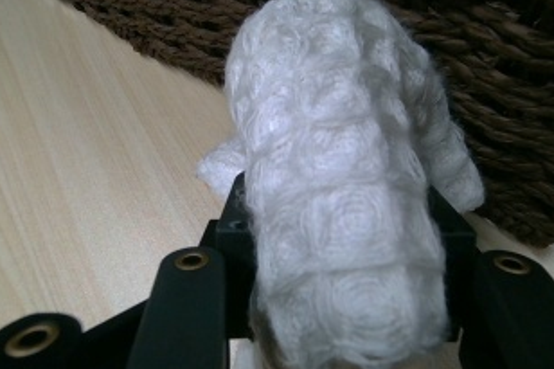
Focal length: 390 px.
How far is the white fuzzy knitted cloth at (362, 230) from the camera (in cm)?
7.0
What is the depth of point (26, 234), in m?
0.151
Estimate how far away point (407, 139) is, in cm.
6.9
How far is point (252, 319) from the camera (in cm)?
7.5
